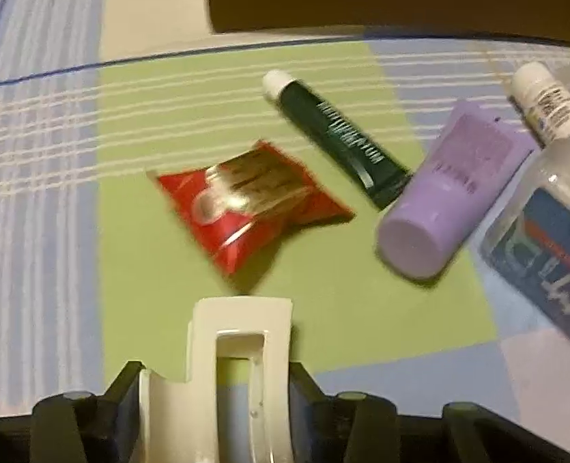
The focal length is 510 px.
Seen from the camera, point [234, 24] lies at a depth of 25.4 cm.
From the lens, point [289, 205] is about 17.9 cm away.
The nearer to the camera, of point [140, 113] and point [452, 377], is point [452, 377].
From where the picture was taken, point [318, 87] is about 24.4 cm away.
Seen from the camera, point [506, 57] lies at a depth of 27.0 cm.
